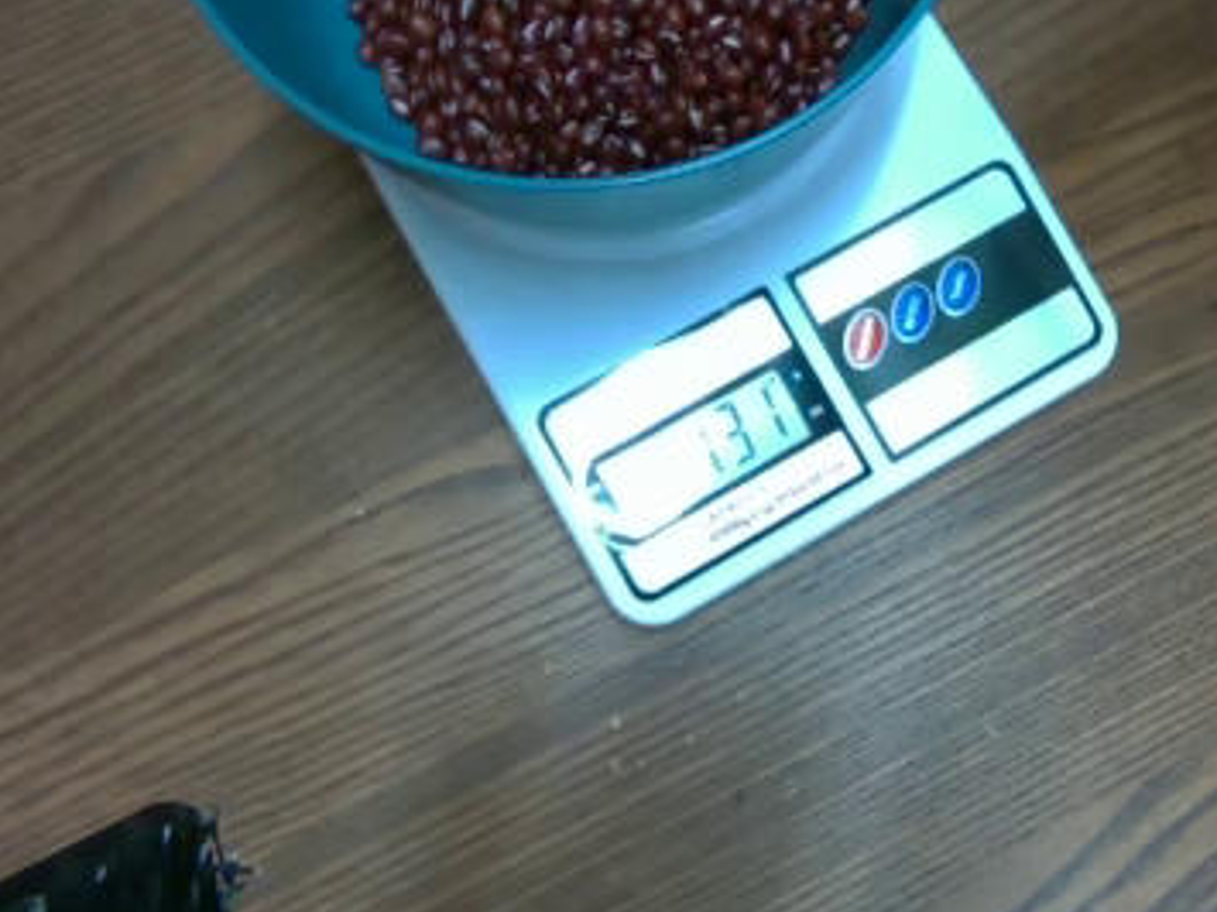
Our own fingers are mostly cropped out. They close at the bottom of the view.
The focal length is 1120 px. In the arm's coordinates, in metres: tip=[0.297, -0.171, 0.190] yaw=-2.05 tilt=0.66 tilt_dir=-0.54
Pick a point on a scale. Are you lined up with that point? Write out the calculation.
Scale: at (817, 402)
Spot straight below the gripper: (732, 756)
Gap right in the picture ≈ 0.021 m
Gap up in the picture ≈ 0.090 m
Picture right, in the arm's axes = (cos(yaw), sin(yaw)) = (cos(-2.05), sin(-2.05)) = (-0.461, -0.887)
Picture up, in the arm's axes = (-sin(yaw), cos(yaw)) = (0.887, -0.461)
Move = gap right × picture right + gap up × picture up = 0.021 × (-0.461, -0.887) + 0.090 × (0.887, -0.461) = (0.070, -0.060) m
Target = tip + move = (0.297, -0.171) + (0.070, -0.060) = (0.367, -0.231) m
Distance to move = √(0.070² + (-0.060)²) = 0.092 m
Lined up (within 0.02 m)? 0.092 ≥ 0.02, so no
